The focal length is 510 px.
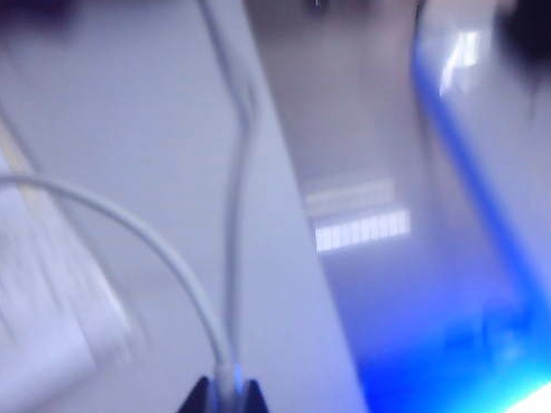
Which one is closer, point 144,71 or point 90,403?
point 90,403

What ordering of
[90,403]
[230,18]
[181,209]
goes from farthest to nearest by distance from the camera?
1. [230,18]
2. [181,209]
3. [90,403]

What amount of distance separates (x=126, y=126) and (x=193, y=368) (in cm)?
13.5

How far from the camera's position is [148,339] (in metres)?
0.238

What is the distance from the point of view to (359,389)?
23.8 centimetres

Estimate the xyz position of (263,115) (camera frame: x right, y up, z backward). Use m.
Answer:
(-0.007, 0.053, -0.294)

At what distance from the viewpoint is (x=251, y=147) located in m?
0.285

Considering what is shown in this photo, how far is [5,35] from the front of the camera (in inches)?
11.75

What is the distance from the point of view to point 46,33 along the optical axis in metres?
0.302

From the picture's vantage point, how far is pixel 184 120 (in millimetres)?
287

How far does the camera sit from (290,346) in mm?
243

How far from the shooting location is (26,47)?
0.296 meters

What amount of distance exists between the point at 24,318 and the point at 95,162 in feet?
0.279

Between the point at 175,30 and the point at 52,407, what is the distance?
0.712 feet

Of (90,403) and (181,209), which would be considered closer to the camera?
(90,403)

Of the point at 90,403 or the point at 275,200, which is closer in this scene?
the point at 90,403

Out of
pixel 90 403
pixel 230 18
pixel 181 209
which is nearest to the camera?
pixel 90 403

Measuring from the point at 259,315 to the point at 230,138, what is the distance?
100mm

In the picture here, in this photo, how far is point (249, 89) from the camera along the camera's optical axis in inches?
11.78

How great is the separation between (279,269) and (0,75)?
19.1 centimetres

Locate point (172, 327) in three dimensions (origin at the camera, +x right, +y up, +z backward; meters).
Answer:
(-0.048, -0.056, -0.241)

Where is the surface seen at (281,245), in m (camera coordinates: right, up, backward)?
(0.003, -0.020, -0.263)

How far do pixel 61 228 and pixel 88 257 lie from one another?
0.021 metres
